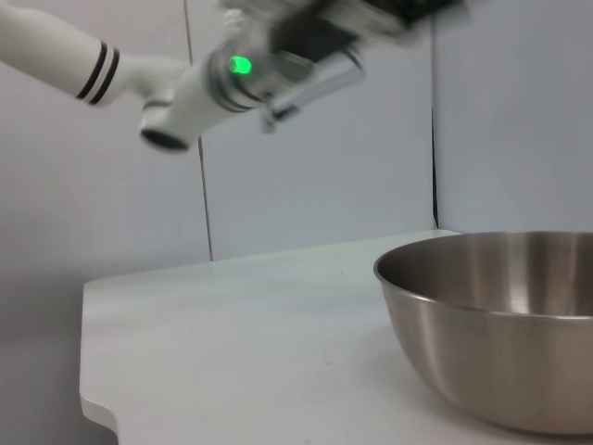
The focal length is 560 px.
How far into the scene is point x=101, y=62, counting from the camera? In cm, please. 60.0
which one closer to camera, point x=473, y=379 or point x=559, y=133? point x=473, y=379
Looking at this photo, what's the depth of point x=512, y=17? In cm, please. 82.9
Say the depth of point x=30, y=247. In cm, please. 80.6
Give the depth of point x=168, y=231 relative to the camera. In cm, please. 87.0
Camera distance of point x=198, y=246? In cm, please. 89.1
